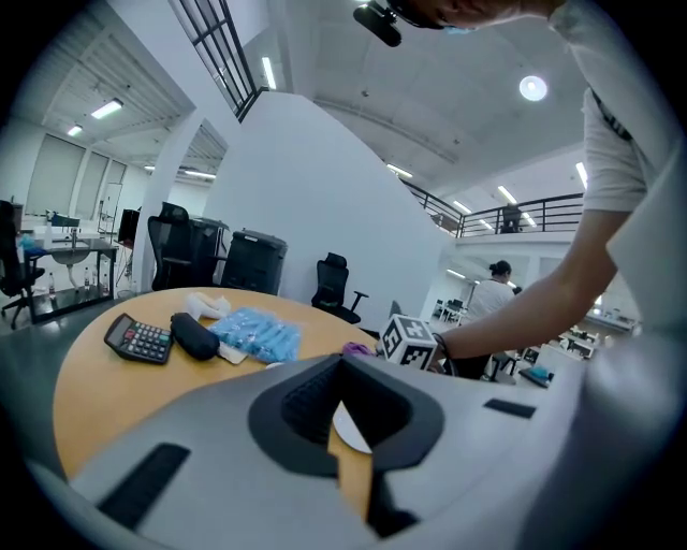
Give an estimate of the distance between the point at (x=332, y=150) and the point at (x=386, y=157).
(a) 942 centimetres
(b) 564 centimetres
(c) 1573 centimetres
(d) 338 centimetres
d
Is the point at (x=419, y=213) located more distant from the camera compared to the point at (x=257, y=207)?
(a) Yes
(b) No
a
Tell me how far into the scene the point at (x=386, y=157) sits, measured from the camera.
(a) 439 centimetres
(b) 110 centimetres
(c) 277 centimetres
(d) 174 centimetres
a
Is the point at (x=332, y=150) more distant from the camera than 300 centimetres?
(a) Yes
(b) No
b
